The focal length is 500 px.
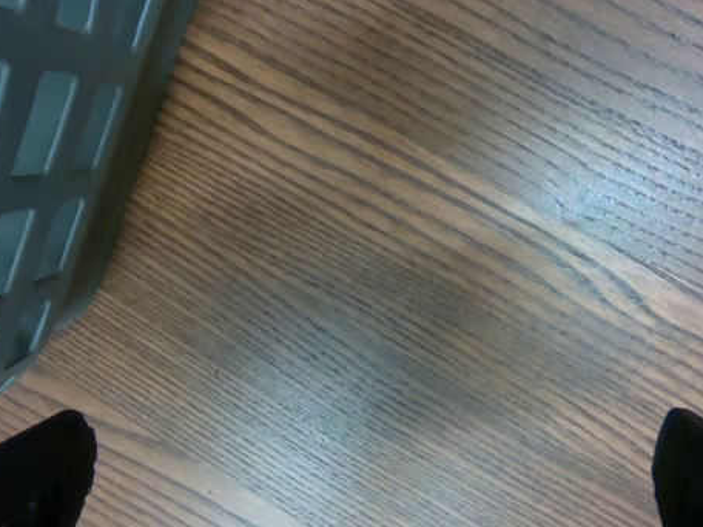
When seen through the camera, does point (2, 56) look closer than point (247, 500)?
Yes

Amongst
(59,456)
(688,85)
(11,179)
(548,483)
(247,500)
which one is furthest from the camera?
(247,500)

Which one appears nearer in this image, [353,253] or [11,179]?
[11,179]

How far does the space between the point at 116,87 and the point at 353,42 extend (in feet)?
0.265

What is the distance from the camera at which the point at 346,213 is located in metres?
0.189

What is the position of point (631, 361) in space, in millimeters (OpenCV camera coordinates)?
(102, 36, 179)

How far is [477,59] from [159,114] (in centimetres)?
12.1

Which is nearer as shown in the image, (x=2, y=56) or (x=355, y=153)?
(x=2, y=56)

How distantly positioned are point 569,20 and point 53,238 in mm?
183

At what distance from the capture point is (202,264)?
203mm

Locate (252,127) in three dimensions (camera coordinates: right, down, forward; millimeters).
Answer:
(-37, -52, 190)

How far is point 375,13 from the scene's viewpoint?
17.5 centimetres

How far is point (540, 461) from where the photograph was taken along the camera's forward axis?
0.630 ft

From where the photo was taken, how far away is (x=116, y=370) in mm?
220

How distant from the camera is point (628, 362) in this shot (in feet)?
0.589

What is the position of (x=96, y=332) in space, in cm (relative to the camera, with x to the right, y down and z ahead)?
(-11.0, 3.0, 21.8)

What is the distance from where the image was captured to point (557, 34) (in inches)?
6.51

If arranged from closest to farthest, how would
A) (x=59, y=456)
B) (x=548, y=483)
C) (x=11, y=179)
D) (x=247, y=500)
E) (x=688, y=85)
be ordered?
(x=59, y=456) < (x=11, y=179) < (x=688, y=85) < (x=548, y=483) < (x=247, y=500)

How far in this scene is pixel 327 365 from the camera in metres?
0.201

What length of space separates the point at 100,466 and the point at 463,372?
170 millimetres

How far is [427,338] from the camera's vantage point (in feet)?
0.629

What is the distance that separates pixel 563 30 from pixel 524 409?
5.36 inches

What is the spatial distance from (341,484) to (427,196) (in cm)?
12.4
